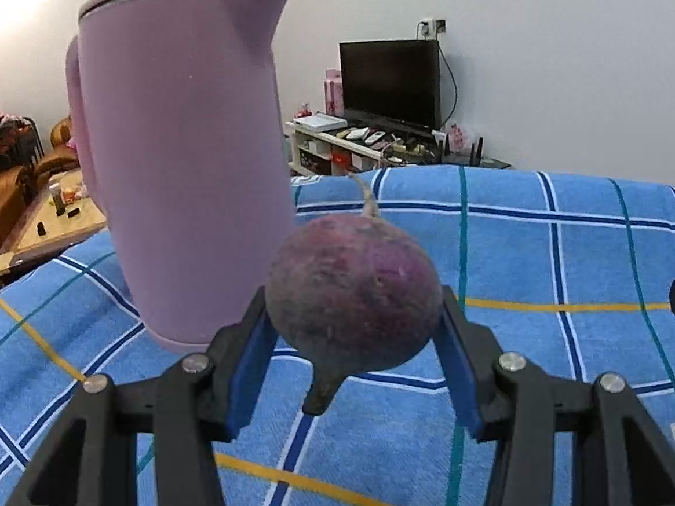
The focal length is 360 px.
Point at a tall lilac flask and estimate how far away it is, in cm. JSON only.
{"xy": [172, 81], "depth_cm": 14.7}
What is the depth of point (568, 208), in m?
0.267
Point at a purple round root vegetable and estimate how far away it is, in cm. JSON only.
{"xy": [352, 290], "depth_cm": 8.2}
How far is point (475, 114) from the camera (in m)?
1.592
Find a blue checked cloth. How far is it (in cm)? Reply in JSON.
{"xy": [568, 264], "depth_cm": 24.3}
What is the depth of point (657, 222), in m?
0.239
